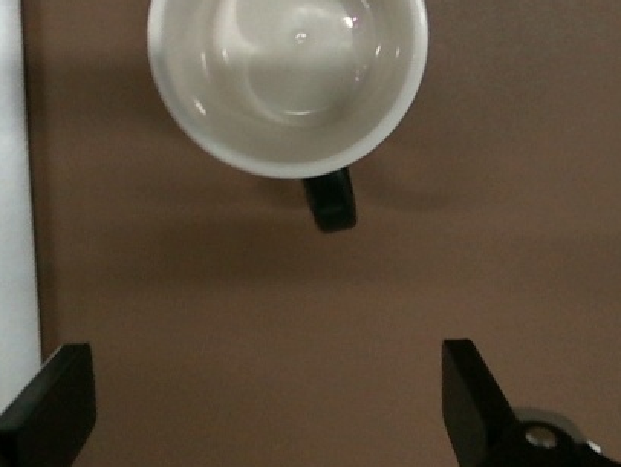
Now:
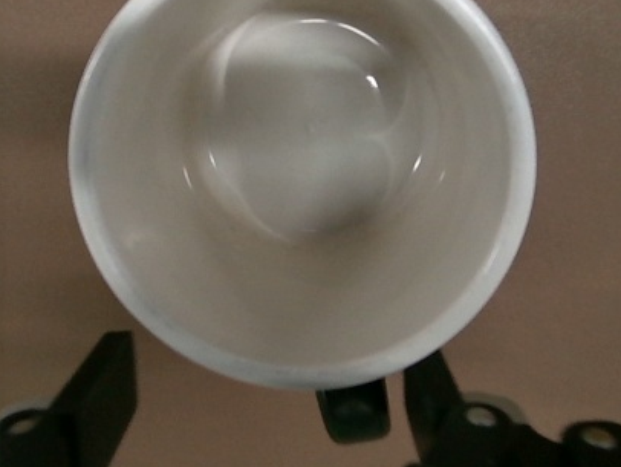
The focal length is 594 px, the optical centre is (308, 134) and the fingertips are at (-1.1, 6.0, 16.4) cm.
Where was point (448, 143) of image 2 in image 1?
[393, 40]
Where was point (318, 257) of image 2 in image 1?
[308, 130]
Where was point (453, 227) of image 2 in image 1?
[394, 87]
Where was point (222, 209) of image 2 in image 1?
[239, 101]
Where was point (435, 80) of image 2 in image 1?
[383, 3]
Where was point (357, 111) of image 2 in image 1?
[331, 27]
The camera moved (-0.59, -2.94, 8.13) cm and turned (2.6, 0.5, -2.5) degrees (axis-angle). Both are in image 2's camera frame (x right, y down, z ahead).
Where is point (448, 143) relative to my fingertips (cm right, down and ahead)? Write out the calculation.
Match in image 1: (393, 40)
Lens distortion: small
Corrected for the turn = (393, 40) rotated by (-2.6, -0.5, 2.5) degrees = (391, 71)
Disparity in y = 71 - 143 = -72 px
Pixels from centre = 71 - 134 = -63 px
Depth = (focal length * move down - pixels from centre * move ahead) / disparity = (594 * (-2.94) - (-63) * 8.13) / (-72) = (-1746.36 - (-512.19)) / (-72) = -1234.17 / (-72) = 17.1 cm
Right of the camera = (x - centre x) * depth / focal length = (448 - 308) * 17.1 / 594 = 4.0 cm
Down from the camera = (y - centre y) * depth / focal length = (143 - 134) * 17.1 / 594 = 0.3 cm
Offset = (right, down, depth) - fingertips = (4.0, 0.3, 17.1) - (-1.1, 6.0, 16.4) = (5.1, -5.7, 0.7) cm
Between the fingers? no
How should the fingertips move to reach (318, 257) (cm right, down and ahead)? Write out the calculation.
Match in image 1: (308, 130)
Lens distortion: small
Corrected for the turn = (308, 130) rotated by (-2.6, -0.5, 2.5) degrees = (302, 157)
Disparity in y = 157 - 257 = -100 px
Pixels from centre = 157 - 134 = 23 px
Depth = (focal length * move down - pixels from centre * move ahead) / disparity = (594 * (-2.94) - 23 * 8.13) / (-100) = (-1746.36 - 186.99) / (-100) = -1933.35 / (-100) = 19.3 cm
Right of the camera = (x - centre x) * depth / focal length = (318 - 308) * 19.3 / 594 = 0.3 cm
Down from the camera = (y - centre y) * depth / focal length = (257 - 134) * 19.3 / 594 = 4.0 cm
Offset = (right, down, depth) - fingertips = (0.3, 4.0, 19.3) - (-1.1, 6.0, 16.4) = (1.4, -2.0, 2.9) cm
Between the fingers? no
